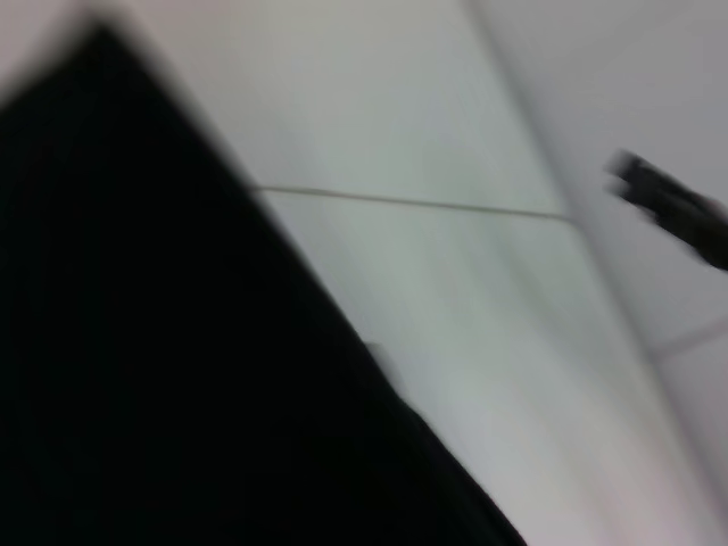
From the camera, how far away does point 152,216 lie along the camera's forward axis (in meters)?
0.389

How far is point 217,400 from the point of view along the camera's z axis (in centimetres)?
36.0

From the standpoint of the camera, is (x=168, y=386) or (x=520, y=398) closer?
(x=168, y=386)

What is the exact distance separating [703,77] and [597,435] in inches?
16.40

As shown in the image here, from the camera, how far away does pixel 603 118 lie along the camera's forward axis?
0.840 m

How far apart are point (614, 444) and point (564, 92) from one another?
1.426 feet

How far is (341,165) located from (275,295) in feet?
0.567

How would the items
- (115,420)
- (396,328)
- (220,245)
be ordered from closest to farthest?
(115,420) → (220,245) → (396,328)

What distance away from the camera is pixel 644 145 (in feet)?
2.674

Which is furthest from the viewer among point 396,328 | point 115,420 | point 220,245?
point 396,328

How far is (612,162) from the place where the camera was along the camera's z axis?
83.5 centimetres

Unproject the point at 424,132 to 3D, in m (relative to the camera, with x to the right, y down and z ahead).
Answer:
(0.070, -0.147, 0.706)

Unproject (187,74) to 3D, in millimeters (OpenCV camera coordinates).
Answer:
(-115, -138, 475)

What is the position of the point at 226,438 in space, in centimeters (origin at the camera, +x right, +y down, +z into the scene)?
(-6.6, 8.2, 35.3)

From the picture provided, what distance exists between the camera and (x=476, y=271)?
0.643 m

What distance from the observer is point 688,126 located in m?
0.785

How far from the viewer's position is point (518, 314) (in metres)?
0.663

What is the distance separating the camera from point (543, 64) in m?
0.881

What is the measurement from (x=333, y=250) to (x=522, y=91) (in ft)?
1.682

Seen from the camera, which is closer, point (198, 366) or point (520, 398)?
point (198, 366)

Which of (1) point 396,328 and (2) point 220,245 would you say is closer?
(2) point 220,245

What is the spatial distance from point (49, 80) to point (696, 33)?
690mm

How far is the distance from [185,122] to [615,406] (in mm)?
524
